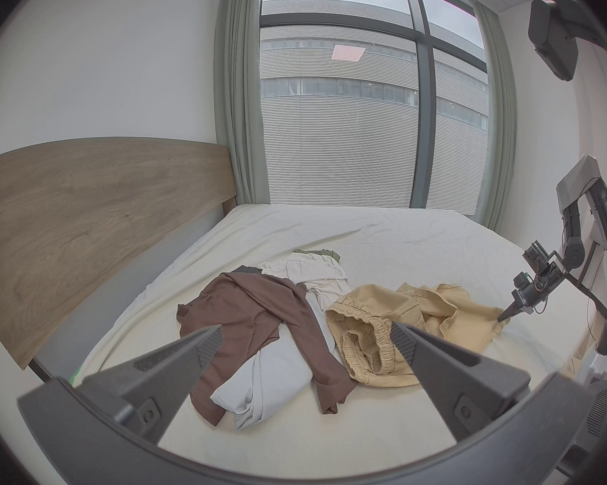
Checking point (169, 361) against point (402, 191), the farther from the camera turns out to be point (402, 191).
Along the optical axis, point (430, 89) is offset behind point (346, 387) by 0.744 m.
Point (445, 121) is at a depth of 1.128 m.
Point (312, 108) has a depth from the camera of 1.222 m.
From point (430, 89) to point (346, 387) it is 1.933 m.
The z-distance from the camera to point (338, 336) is 0.352 m.
